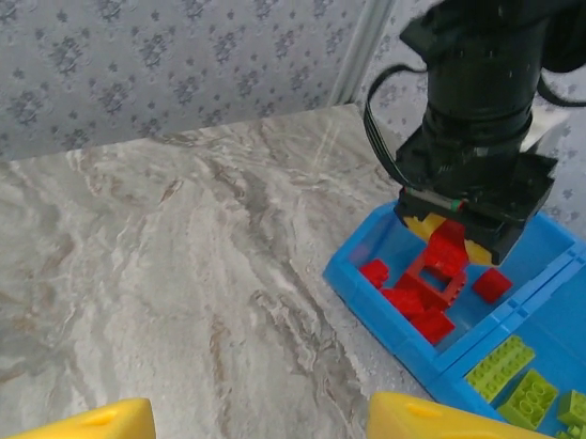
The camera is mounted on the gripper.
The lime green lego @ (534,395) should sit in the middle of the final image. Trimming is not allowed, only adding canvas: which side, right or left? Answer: Right.
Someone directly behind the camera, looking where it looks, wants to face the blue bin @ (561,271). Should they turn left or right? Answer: Right.
